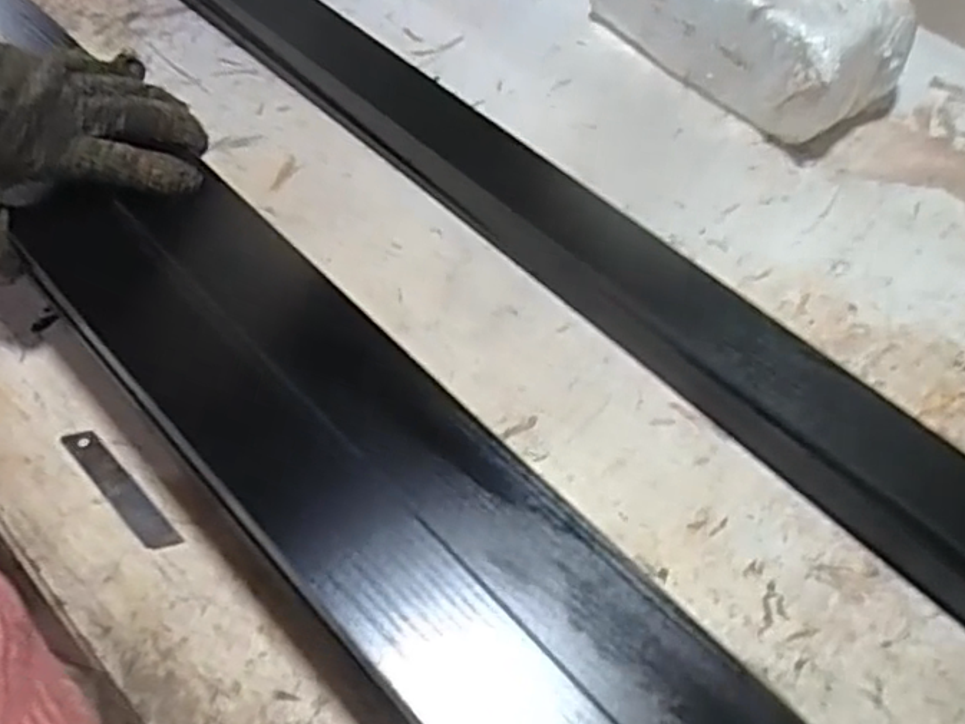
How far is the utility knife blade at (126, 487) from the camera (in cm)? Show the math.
Opposite edges: (73, 433), (169, 548)
True span ≈ 8.5 cm
Span in pixels = √((169 − 73)² + (548 − 433)²) = 150 px
Focal length ≈ 870 px
Depth = focal length × true span / span in pixels = 870 × 8.5 / 150 = 49.3 cm
